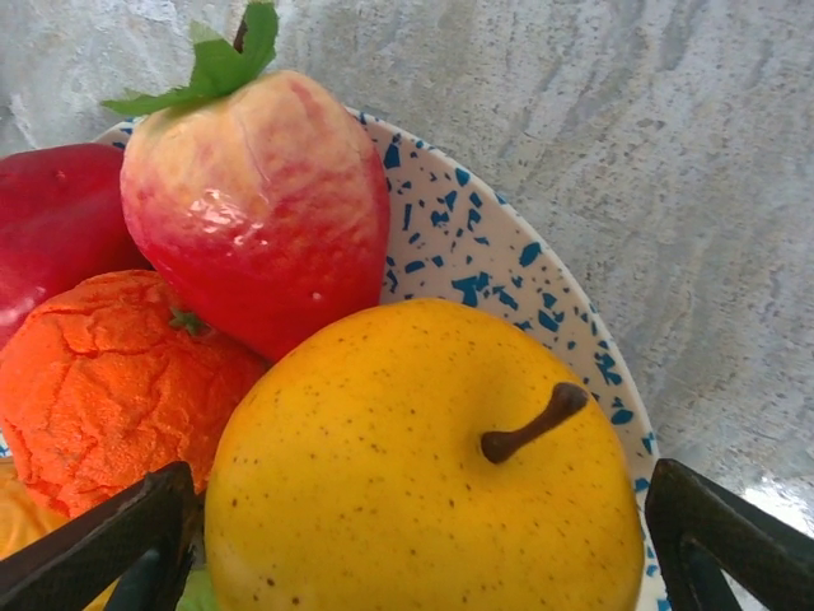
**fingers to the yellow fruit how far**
around 2.7 cm

